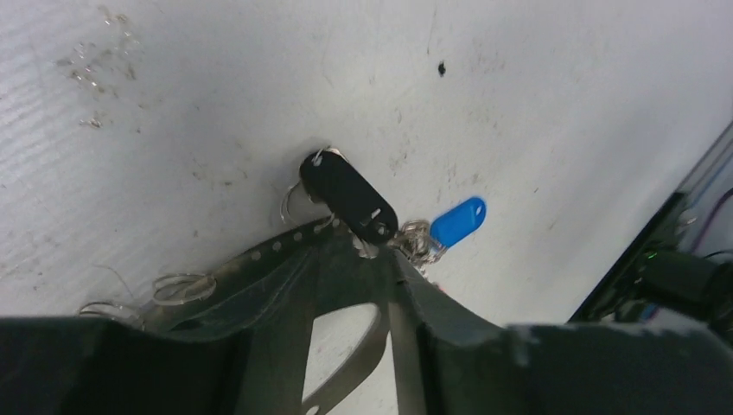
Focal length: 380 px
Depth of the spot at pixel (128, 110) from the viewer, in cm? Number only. 12.6
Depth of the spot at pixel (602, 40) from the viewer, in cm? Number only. 26.4
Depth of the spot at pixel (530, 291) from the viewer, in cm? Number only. 30.2
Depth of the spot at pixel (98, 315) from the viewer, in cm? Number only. 14.2
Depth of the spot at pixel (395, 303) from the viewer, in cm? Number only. 11.9
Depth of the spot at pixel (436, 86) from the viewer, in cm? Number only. 19.5
